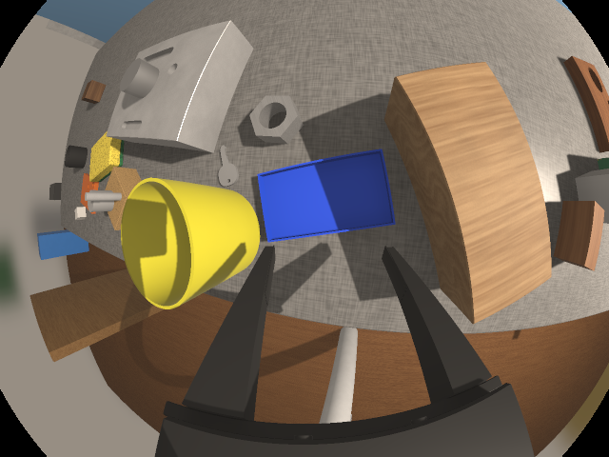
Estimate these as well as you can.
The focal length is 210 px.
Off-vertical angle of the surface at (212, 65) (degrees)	1
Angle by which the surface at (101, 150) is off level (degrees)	0
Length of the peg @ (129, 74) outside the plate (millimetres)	29
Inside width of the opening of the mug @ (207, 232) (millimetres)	85
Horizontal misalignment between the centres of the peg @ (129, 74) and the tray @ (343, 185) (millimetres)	235
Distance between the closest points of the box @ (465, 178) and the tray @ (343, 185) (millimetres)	15
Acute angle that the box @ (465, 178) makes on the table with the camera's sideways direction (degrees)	70
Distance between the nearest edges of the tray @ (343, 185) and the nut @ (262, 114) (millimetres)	23
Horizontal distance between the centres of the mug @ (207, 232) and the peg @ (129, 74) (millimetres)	194
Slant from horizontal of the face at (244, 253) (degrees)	88
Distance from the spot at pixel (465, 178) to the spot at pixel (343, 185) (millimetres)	97
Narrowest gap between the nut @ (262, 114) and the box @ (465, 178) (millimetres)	70
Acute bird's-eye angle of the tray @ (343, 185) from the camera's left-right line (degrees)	9
